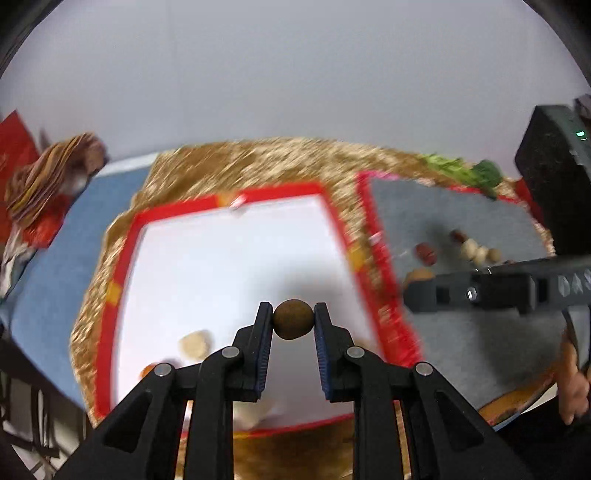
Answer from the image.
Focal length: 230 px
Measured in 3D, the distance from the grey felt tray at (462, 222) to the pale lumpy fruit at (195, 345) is 380 mm.
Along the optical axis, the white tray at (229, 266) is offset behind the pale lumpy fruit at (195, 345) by 69 mm.
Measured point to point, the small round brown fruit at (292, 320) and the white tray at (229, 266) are 143 mm apart.
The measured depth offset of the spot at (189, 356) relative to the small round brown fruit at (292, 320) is 60 mm.
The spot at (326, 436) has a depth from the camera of 128 mm.
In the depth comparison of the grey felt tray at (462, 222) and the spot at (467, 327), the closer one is the spot at (467, 327).
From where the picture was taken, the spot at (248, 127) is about 397 mm away.
